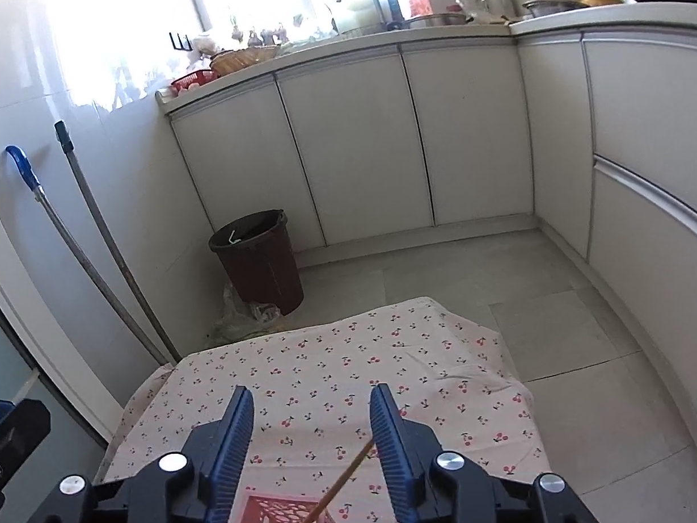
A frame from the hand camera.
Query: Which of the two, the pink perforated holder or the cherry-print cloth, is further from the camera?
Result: The cherry-print cloth
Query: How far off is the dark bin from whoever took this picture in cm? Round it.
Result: 100 cm
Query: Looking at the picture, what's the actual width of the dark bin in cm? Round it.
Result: 21 cm
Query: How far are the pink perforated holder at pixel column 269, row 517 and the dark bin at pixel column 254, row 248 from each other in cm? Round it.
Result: 81 cm
